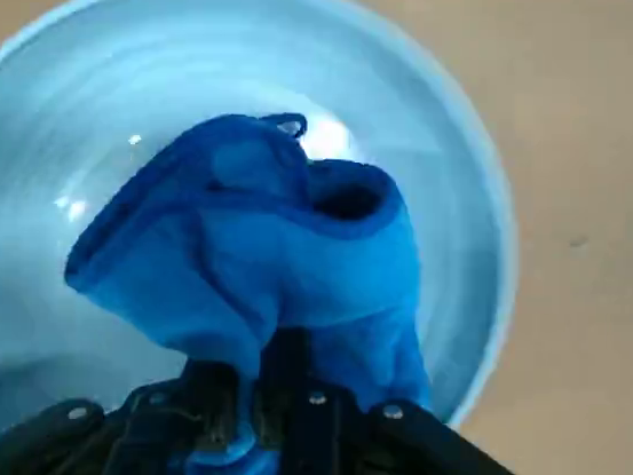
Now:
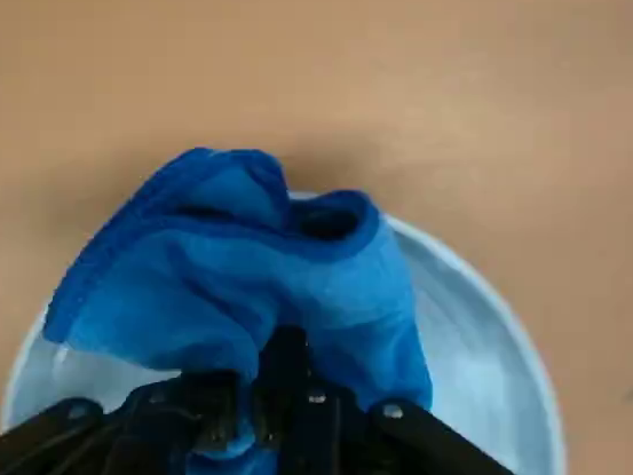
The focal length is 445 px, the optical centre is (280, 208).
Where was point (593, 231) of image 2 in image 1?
[561, 75]
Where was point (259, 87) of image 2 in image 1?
out of view
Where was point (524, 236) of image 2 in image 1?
[494, 74]
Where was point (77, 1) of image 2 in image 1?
out of view
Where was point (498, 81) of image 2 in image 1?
out of view
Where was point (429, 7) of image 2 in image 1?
out of view
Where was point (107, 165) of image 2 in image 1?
out of view
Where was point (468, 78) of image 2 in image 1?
out of view
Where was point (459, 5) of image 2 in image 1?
out of view
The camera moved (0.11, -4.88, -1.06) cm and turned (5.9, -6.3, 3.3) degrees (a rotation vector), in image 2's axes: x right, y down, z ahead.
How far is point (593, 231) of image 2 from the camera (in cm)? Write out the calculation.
Same point in image 1: (561, 75)
Lens distortion: small
With the camera's turn undone = (561, 75) rotated by (-5.9, 6.3, -3.3) degrees = (618, 97)
Disparity in y = 97 - 231 = -134 px
Pixels from centre = 97 - 208 = -111 px
Depth = (focal length × move down - pixels from centre × move ahead) / disparity = (445 × (-4.88) - (-111) × (-1.06)) / (-134) = (-2171.6 - 117.66) / (-134) = -2289.26 / (-134) = 17.1 cm
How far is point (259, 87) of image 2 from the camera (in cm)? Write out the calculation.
Same point in image 1: out of view, so can't triangulate
Depth ≈ 16.9 cm
